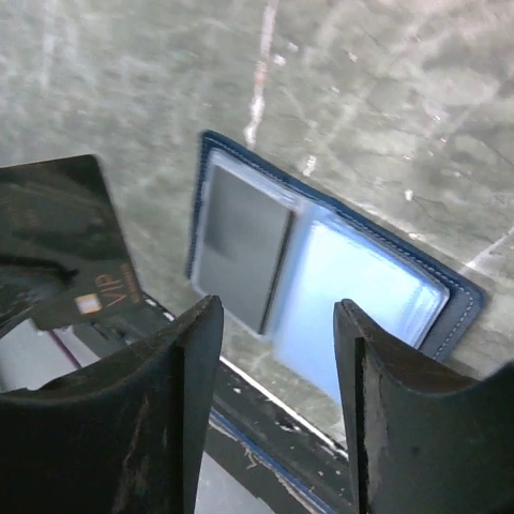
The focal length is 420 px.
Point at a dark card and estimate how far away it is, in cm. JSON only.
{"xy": [44, 211], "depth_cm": 17.2}
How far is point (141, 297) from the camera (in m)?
0.212
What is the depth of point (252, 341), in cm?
26.9
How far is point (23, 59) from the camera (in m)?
0.309
